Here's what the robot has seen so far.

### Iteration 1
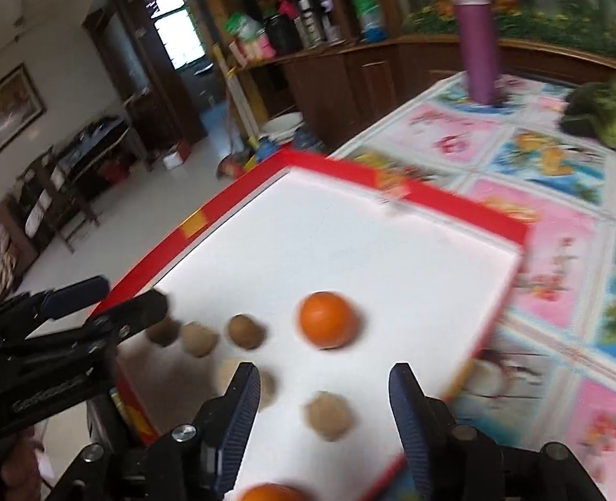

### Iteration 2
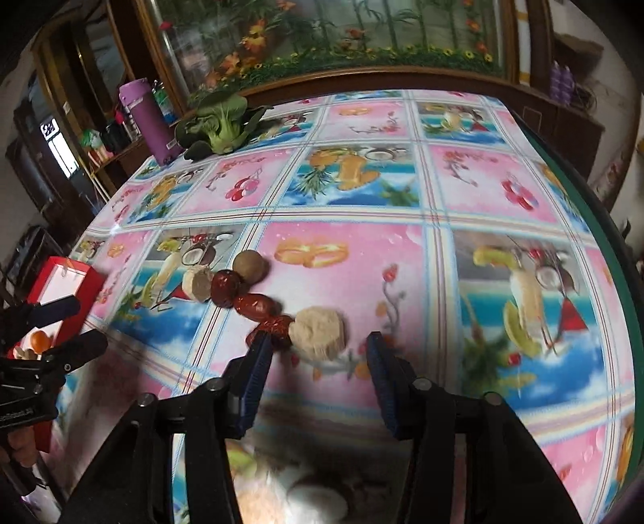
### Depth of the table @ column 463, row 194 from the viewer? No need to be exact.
0.2 metres

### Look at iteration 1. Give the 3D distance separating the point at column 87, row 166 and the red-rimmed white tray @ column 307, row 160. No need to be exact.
3.4 metres

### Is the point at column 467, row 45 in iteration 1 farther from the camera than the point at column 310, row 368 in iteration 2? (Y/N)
Y

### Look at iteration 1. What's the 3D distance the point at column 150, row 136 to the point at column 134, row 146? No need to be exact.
0.6 metres

